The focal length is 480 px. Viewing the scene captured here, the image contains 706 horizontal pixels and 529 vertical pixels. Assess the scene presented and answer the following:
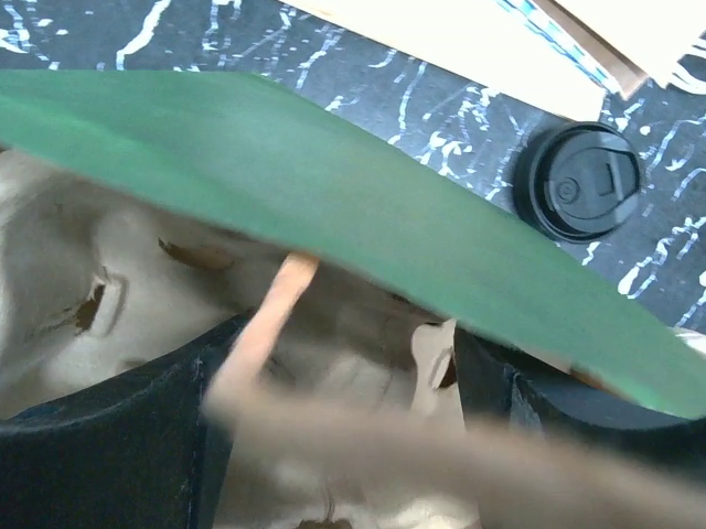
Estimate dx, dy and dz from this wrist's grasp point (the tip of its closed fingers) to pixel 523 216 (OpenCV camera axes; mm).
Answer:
(129, -55, 206)

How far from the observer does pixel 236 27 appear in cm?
33.7

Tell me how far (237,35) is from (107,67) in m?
0.092

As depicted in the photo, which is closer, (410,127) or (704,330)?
(410,127)

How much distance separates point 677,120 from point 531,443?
391 millimetres

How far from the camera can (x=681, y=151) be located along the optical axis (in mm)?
367

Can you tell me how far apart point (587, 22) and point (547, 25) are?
0.028 meters

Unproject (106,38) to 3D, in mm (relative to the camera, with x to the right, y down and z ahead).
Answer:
(-168, -155, 333)

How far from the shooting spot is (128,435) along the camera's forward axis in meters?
0.076

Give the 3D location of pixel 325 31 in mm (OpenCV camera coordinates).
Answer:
(-19, -165, 341)

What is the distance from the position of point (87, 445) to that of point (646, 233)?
41.6 cm

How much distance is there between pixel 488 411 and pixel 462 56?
0.999 ft

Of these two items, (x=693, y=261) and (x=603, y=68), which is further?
(x=693, y=261)

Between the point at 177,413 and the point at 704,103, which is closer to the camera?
the point at 177,413

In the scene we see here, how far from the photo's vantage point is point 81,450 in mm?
64

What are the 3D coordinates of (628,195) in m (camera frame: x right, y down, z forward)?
(0.196, -0.049, 0.330)

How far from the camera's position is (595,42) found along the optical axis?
31.7cm

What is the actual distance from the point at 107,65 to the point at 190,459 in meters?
0.323

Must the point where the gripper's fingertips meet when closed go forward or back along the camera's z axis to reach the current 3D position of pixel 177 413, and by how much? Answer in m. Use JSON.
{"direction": "back", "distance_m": 0.055}

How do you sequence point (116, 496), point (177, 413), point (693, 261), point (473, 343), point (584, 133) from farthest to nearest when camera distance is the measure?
point (693, 261), point (584, 133), point (473, 343), point (177, 413), point (116, 496)

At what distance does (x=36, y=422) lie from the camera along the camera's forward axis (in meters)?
0.069

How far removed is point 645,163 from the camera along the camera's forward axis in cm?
36.7

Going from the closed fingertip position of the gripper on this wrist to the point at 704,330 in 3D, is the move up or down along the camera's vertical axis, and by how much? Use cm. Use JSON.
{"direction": "down", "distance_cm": 3.7}

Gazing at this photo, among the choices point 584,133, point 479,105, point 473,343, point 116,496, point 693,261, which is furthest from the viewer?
point 693,261

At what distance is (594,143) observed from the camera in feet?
1.059

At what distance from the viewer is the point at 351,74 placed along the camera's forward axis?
1.134 feet

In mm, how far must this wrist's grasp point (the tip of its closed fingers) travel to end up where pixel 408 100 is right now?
248
